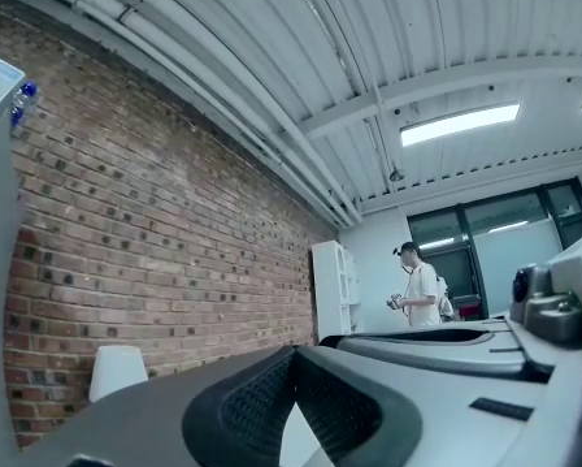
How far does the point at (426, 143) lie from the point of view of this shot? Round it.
194 cm.
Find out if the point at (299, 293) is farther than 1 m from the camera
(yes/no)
Yes.
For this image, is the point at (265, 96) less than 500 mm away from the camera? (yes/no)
No.
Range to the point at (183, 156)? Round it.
101 cm.
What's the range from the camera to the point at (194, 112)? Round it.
114 cm.
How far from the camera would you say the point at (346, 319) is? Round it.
177 cm.
